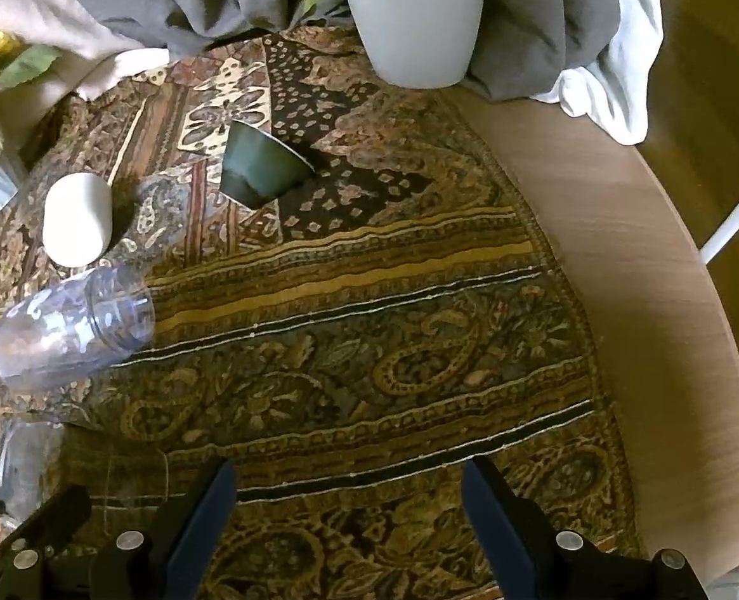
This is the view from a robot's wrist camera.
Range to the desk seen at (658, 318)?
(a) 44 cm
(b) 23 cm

b

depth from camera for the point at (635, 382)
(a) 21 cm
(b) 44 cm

a

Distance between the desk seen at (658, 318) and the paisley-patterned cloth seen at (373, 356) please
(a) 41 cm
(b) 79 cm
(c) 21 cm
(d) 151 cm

c

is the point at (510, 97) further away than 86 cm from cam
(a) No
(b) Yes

a

